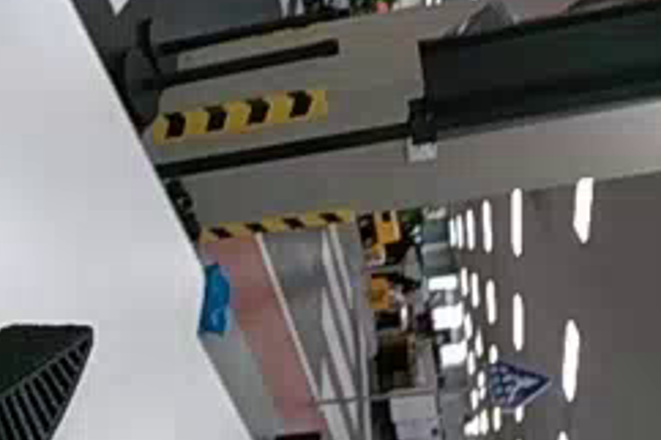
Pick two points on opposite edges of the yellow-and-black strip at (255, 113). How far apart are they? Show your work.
Physical size ≈ 77.1 cm
Endpoints: (155, 132), (327, 100)
Size in pixels = √((327 - 155)² + (132 - 100)²) = 175 px
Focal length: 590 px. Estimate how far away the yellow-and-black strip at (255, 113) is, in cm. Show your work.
Distance = focal length · physical size / size in pixels = 590 · 77.1 / 175 = 259.9 cm
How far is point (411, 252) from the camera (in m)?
12.31
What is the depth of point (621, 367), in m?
5.07
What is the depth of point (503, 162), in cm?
270.0
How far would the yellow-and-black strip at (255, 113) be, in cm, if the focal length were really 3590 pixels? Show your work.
Distance = focal length · physical size / size in pixels = 3590 · 77.1 / 175 = 1581.7 cm
